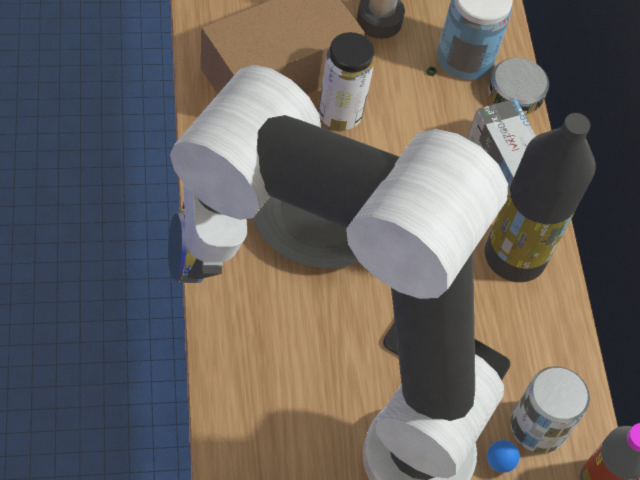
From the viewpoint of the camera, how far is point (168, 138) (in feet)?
9.444

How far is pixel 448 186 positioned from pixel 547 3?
1606mm

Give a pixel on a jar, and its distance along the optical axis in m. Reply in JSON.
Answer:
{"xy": [346, 80], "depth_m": 1.690}

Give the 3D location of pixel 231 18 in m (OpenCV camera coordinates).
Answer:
(-0.125, -0.312, 1.759)

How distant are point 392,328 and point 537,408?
0.774 feet

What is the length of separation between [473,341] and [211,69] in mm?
679

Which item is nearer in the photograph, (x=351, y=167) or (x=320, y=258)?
(x=351, y=167)

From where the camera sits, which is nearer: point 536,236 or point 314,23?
point 536,236

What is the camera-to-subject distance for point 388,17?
6.118 ft

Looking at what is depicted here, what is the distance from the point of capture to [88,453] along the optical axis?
248.5 cm

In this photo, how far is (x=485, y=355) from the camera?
1.629 meters

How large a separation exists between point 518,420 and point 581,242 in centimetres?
94.6

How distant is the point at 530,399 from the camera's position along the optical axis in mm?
1497

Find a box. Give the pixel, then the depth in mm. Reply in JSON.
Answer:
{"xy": [276, 40], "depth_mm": 1747}

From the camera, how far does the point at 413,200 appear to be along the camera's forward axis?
108.1cm

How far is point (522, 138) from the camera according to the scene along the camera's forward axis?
1.728 metres

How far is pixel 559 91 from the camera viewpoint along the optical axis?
2.535m

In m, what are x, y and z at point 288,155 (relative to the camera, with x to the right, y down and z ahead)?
(-0.030, -0.079, 1.173)
